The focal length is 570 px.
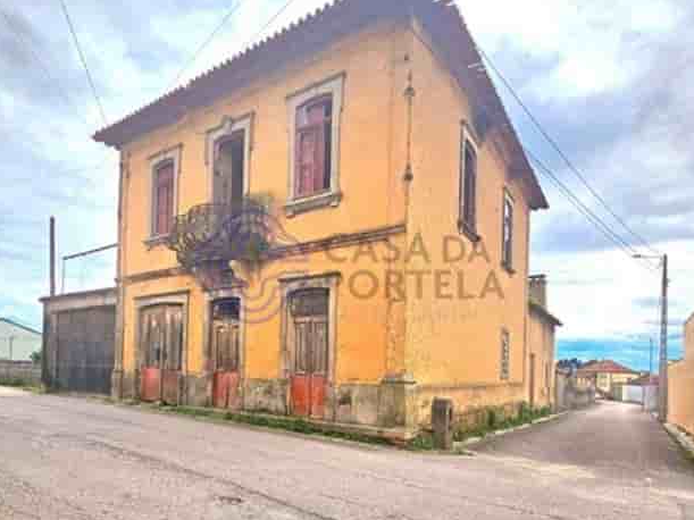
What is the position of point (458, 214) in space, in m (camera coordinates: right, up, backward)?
(2.35, 0.97, -12.00)

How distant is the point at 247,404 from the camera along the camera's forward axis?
11500mm

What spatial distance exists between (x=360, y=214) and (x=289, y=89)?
3368mm

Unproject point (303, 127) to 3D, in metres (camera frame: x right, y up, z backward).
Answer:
(-0.86, 2.65, -11.43)

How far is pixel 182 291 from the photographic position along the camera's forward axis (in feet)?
45.0

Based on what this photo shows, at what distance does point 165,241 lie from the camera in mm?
14452

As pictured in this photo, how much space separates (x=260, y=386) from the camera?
37.2ft

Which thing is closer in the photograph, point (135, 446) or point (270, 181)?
point (135, 446)

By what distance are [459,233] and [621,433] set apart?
8.12 m

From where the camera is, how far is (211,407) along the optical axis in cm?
1245

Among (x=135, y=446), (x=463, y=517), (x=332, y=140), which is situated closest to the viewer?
(x=463, y=517)

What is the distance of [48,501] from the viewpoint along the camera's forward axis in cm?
464

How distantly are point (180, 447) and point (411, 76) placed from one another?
22.9 ft

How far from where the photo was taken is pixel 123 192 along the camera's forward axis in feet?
53.3

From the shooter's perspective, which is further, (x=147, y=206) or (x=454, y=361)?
(x=147, y=206)

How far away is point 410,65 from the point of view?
9856 millimetres

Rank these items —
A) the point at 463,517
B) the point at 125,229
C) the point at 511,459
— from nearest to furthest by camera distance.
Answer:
1. the point at 463,517
2. the point at 511,459
3. the point at 125,229

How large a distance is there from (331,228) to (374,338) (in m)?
2.27

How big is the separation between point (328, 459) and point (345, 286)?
3589 millimetres

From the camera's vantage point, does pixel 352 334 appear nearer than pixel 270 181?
Yes

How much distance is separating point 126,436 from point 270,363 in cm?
349

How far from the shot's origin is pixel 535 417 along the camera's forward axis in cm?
1864

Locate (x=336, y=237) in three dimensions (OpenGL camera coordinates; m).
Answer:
(-0.19, 0.41, -10.42)
